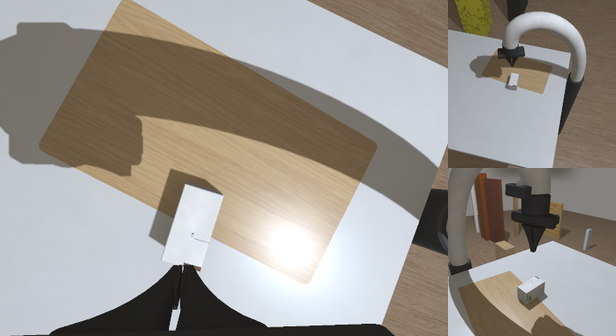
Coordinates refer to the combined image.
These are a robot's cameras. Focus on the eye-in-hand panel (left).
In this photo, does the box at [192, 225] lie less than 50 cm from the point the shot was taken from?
yes
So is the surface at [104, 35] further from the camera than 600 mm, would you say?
no
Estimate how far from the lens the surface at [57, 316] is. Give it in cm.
29.8 cm
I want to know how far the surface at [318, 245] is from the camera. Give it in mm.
330 mm
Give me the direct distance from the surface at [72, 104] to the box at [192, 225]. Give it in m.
0.200 m
